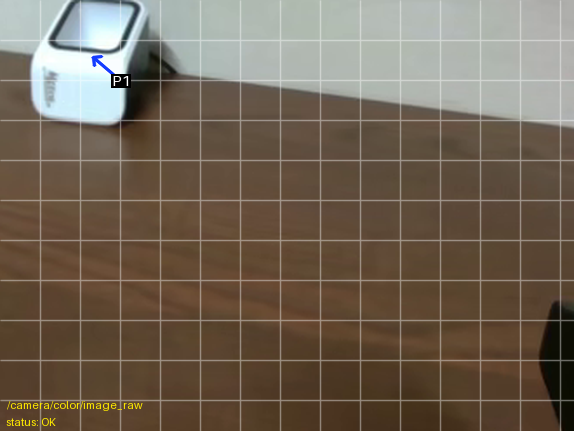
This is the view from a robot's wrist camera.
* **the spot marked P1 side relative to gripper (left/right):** Left.
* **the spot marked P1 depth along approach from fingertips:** 16.3 inches.
